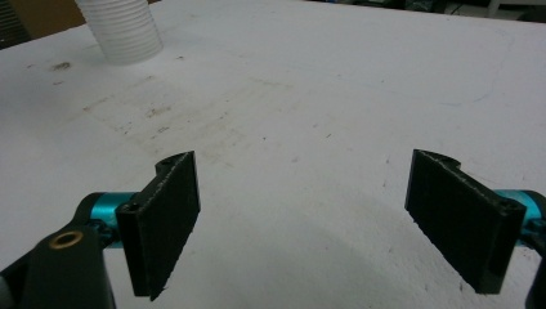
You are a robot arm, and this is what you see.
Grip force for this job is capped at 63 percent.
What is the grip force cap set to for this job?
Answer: 63 percent
What's the z-distance of the point at x=169, y=218 from the camera? Give it in centimeters.
Answer: approx. 7.8 centimeters
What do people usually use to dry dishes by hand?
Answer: A tea towel
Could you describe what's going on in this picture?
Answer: A gripper with two black, flat-faced jaws and teal accents is held open over a scuffed white surface. A pale ribbed container stands near the upper left, and the space between the jaws is empty apart from small marks and specks.
Tell which is farther away: the point at x=166, y=66 or the point at x=168, y=26.
Answer: the point at x=168, y=26
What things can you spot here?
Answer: I can see two black gripper jaws with teal parts, a white ribbed cup-like container and a white tabletop with brownish smudges.
Based on this photo, what's the distance between the white ribbed cup at x=121, y=28 and the point at x=166, y=66? Give it in centimeters.
Answer: approx. 6.1 centimeters
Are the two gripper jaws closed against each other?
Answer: No, they're apart.
Is the point at x=235, y=61 or the point at x=295, y=31 the nearer one?
Answer: the point at x=235, y=61
